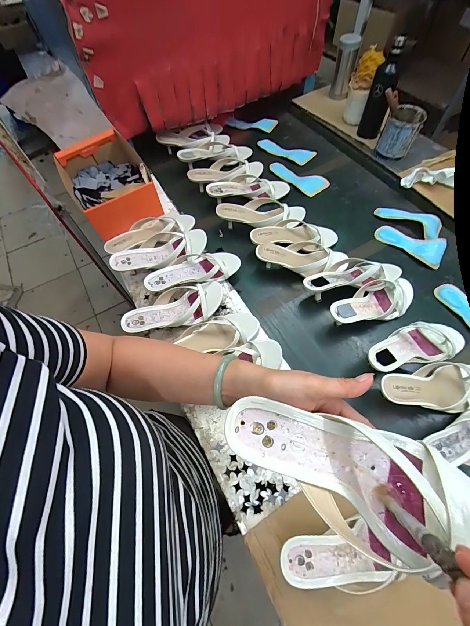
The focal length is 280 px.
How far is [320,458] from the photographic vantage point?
24.3 cm

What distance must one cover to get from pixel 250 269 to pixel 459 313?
0.521 m

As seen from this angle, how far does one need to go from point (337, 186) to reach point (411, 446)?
0.902 metres

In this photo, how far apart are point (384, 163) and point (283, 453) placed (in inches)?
42.35

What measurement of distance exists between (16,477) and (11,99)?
1.049 meters

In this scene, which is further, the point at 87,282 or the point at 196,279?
the point at 87,282

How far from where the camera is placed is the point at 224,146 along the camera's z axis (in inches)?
40.85

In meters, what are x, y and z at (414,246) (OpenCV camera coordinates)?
(0.492, -0.182, 0.754)

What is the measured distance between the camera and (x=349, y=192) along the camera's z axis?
0.912 meters

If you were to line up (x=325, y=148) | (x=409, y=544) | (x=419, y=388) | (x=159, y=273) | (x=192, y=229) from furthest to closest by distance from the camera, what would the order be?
1. (x=325, y=148)
2. (x=192, y=229)
3. (x=159, y=273)
4. (x=419, y=388)
5. (x=409, y=544)

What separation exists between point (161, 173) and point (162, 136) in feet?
0.526

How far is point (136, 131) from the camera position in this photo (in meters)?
0.914

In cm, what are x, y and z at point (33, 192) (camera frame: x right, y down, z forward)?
(-142.3, -85.6, 194.7)

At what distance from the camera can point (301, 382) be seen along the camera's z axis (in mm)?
251

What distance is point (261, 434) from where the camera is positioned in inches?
9.93

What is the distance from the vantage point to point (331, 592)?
0.414m

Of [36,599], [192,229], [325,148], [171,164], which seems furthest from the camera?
[325,148]

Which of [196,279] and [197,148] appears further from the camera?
[197,148]

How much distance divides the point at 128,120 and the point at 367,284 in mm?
868

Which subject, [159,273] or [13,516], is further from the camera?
[159,273]

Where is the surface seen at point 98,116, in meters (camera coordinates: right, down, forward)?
(-0.402, -0.577, 0.809)

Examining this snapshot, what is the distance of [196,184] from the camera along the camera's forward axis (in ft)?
2.910

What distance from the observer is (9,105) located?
778mm
